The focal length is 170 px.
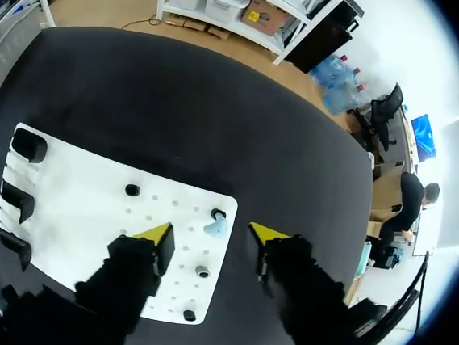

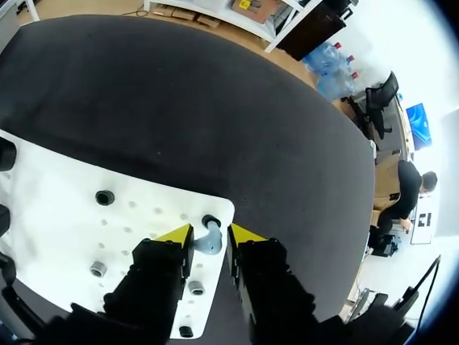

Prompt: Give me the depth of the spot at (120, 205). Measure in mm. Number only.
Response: 102

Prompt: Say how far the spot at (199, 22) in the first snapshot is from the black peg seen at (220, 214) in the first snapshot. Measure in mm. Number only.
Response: 1572

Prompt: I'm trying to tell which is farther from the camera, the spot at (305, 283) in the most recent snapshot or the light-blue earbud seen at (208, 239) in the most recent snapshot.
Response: spot at (305, 283) in the most recent snapshot

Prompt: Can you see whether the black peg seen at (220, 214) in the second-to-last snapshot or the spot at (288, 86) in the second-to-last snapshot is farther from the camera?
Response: spot at (288, 86) in the second-to-last snapshot

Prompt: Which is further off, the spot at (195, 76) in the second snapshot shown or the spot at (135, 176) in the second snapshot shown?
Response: spot at (195, 76) in the second snapshot shown

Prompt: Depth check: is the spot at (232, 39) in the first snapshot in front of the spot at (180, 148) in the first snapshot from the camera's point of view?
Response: No.

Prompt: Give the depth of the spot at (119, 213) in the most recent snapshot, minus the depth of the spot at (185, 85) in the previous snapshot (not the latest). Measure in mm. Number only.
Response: -69

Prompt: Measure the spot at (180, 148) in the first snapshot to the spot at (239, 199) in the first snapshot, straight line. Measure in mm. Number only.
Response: 79

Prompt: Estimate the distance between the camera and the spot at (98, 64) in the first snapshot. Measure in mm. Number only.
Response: 132

